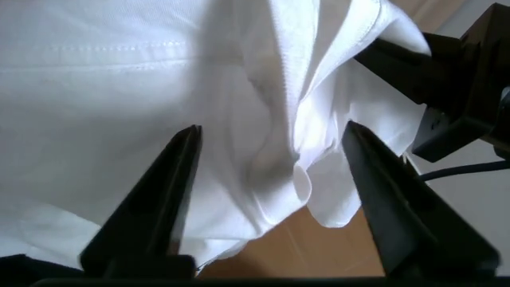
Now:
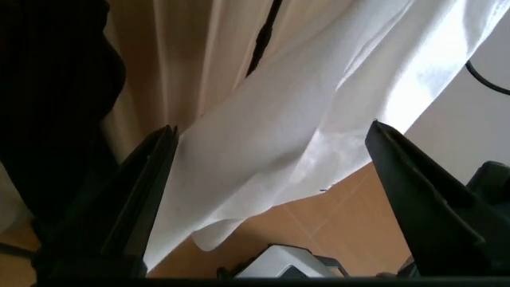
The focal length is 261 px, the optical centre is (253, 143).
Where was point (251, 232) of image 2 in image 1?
[254, 263]
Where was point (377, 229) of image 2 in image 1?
out of view
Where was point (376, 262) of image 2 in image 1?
out of view
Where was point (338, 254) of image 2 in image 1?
out of view
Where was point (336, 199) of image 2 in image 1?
[357, 254]
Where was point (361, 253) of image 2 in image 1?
out of view
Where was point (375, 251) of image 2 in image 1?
out of view
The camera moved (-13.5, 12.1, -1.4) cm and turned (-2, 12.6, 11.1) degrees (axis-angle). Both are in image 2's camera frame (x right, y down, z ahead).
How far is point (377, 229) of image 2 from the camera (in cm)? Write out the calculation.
Same point in image 1: out of view, so can't triangulate
Depth by eye ≈ 137.3 cm
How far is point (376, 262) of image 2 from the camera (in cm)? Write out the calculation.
Same point in image 1: out of view, so can't triangulate
Depth by eye ≈ 128.5 cm
